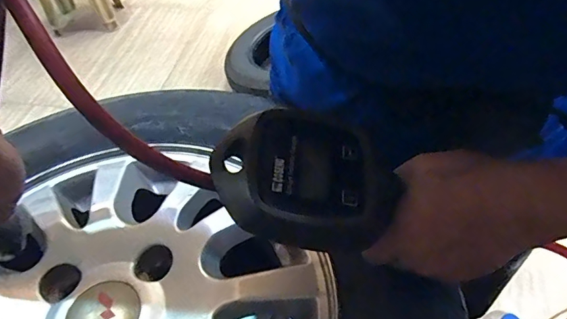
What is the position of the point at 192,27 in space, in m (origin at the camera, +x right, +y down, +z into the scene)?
(-0.455, -0.666, 2.347)

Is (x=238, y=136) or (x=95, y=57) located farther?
(x=95, y=57)

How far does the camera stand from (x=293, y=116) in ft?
1.044

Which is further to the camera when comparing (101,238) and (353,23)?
(101,238)

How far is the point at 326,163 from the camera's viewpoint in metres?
0.302

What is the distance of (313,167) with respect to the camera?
11.70 inches

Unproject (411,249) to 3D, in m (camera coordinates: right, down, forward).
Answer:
(0.088, 0.062, 0.304)

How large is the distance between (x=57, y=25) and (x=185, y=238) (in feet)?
8.061

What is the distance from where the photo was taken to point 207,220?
42.5 cm

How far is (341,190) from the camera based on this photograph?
290mm

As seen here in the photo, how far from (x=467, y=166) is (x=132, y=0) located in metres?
2.685

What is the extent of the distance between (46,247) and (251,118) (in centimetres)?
25.7

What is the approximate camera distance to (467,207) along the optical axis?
28.7 cm

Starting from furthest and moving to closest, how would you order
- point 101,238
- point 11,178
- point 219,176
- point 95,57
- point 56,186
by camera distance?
point 95,57
point 56,186
point 101,238
point 11,178
point 219,176

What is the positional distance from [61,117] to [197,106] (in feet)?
0.532

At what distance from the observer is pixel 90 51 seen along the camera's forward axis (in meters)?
2.353

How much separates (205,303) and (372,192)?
0.576 ft

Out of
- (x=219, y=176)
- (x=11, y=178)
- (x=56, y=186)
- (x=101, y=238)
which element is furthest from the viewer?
(x=56, y=186)

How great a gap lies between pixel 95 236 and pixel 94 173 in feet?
0.323

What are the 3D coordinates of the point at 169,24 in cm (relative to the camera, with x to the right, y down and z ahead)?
(-58.8, -69.6, 241.0)

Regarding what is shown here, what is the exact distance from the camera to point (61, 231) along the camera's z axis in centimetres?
43.8

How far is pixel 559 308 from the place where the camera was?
98.2 centimetres

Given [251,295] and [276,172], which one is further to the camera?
[251,295]
